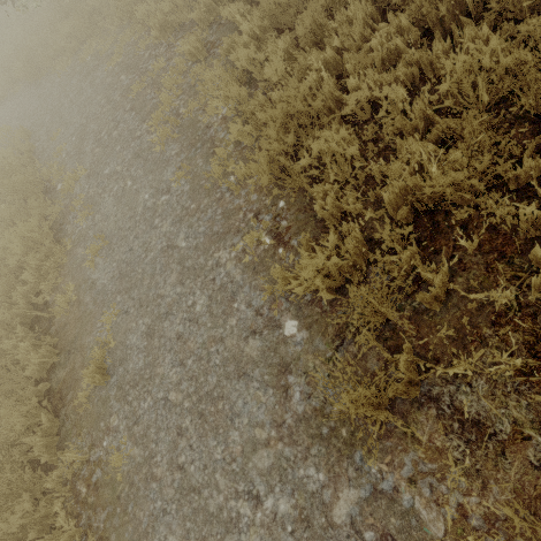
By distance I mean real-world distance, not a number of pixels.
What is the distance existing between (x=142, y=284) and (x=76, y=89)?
26.4ft

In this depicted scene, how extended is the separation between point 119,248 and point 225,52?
11.9 ft

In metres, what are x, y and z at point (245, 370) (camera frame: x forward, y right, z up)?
(3.62, -0.23, -0.95)

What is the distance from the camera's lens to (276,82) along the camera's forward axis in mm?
4994

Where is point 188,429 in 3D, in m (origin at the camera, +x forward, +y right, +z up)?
(3.78, -0.80, -1.56)

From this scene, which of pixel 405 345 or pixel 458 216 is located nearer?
pixel 405 345

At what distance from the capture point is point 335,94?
12.8 ft

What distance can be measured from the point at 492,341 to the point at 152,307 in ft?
12.5

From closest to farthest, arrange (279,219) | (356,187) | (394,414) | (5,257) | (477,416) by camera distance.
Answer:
(477,416)
(394,414)
(356,187)
(279,219)
(5,257)

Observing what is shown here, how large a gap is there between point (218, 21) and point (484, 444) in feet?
25.2

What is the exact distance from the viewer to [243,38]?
17.7 feet

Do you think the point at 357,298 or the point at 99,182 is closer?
the point at 357,298

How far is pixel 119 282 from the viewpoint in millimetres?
5463

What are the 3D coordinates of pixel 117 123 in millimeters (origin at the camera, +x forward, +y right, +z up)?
(7659, -3110, 3040)

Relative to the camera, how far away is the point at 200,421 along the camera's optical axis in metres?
3.72

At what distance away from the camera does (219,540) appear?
10.4ft

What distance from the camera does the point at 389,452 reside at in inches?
104

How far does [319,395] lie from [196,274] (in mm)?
2189

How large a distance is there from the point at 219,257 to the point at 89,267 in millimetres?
2861

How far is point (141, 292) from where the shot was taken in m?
5.06

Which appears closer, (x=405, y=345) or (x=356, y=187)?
(x=405, y=345)

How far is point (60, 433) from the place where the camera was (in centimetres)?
497

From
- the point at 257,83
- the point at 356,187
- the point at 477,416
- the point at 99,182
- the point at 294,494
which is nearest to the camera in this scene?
the point at 477,416
